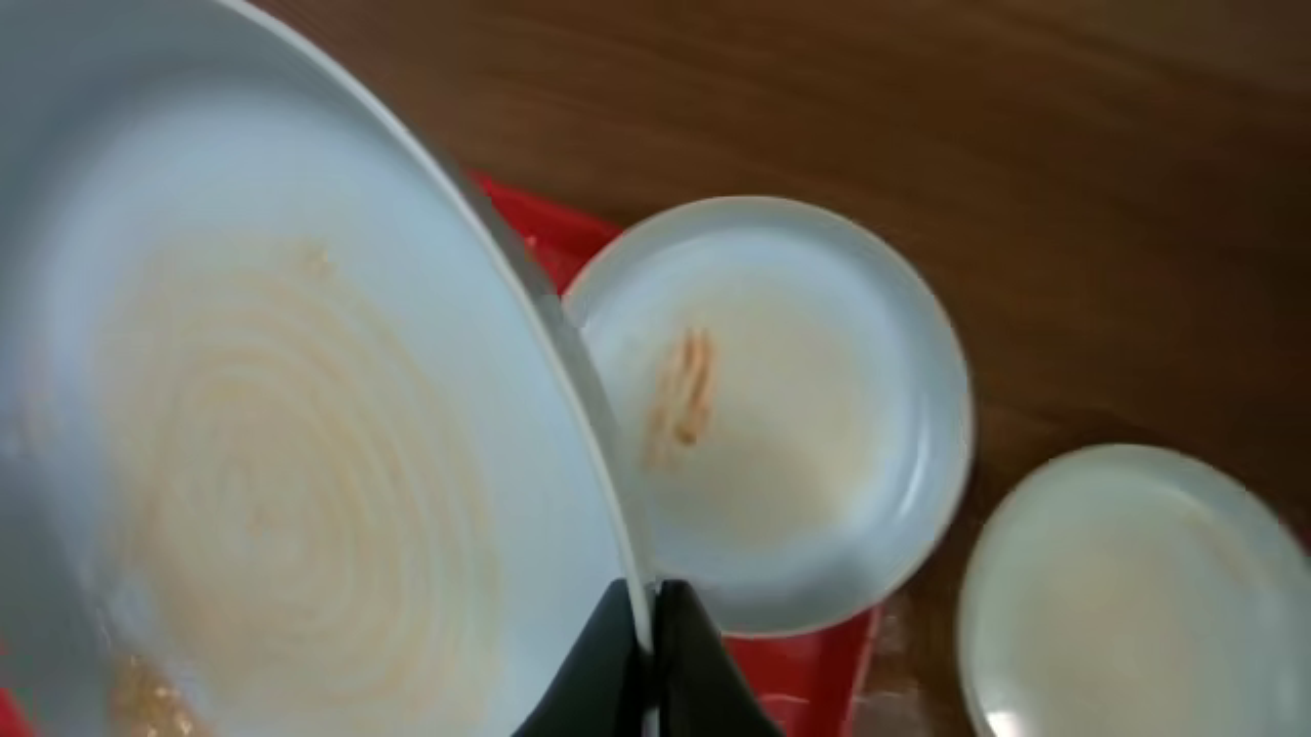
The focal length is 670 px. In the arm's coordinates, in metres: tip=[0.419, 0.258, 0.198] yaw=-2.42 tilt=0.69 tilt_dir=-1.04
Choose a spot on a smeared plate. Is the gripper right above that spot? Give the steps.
Smeared plate: pixel (269, 451)
Where the gripper would land: (577, 557)
Gap right in the picture ≈ -0.067 m
Gap up in the picture ≈ 0.025 m
Picture right, in the arm's axes = (cos(yaw), sin(yaw)) = (cos(-2.42), sin(-2.42)) = (-0.751, -0.661)
Picture up, in the arm's axes = (-sin(yaw), cos(yaw)) = (0.661, -0.751)
Move = gap right × picture right + gap up × picture up = -0.067 × (-0.751, -0.661) + 0.025 × (0.661, -0.751) = (0.067, 0.026) m
New position = tip + move = (0.419, 0.258) + (0.067, 0.026) = (0.486, 0.284) m
Distance to move = √(0.067² + 0.026²) = 0.072 m
Lined up (within 0.02 m)? 0.072 ≥ 0.02, so no
